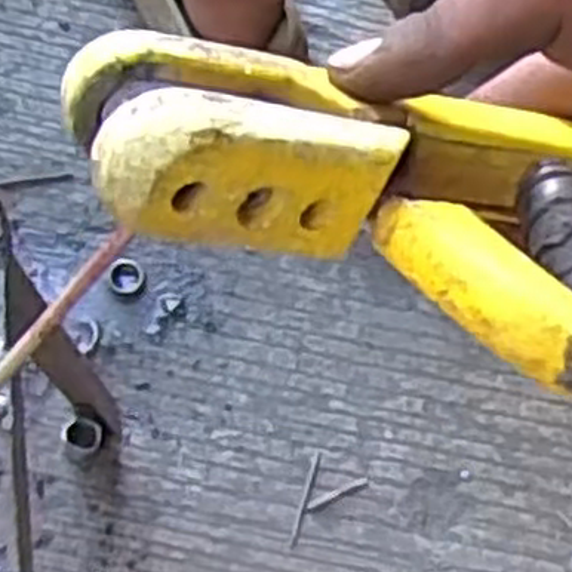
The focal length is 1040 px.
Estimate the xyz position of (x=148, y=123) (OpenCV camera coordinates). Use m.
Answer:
(-0.023, -0.027, 0.170)

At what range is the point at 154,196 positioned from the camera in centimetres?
17.4

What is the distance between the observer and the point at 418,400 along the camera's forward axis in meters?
0.66

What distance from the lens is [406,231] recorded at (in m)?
0.20

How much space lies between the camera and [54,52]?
0.74 meters

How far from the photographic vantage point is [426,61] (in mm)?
203

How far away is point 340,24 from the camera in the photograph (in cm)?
76.3

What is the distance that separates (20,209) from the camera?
0.70 m

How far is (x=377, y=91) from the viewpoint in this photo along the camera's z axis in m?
0.21

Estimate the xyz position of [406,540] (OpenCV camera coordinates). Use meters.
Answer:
(0.072, 0.149, 0.637)

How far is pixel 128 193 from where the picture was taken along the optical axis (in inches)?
6.81

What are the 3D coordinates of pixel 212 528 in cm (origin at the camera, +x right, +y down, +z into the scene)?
(-4.3, 14.1, 63.5)
